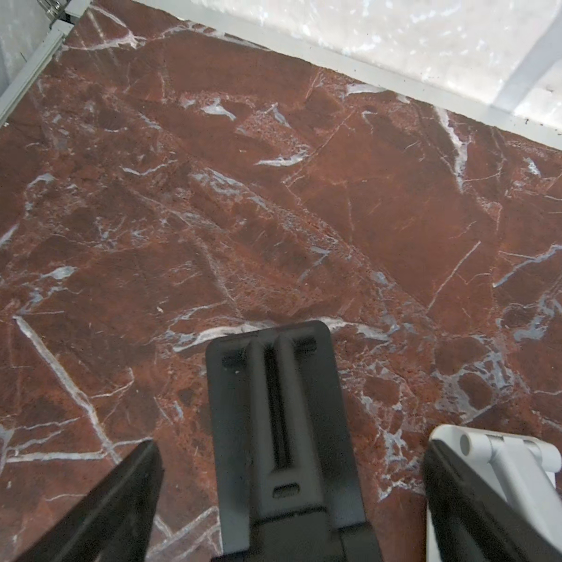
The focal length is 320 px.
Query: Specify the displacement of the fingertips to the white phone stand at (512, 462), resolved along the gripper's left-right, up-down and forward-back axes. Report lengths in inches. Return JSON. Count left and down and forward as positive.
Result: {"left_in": -4.0, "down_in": 1.8, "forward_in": 1.2}
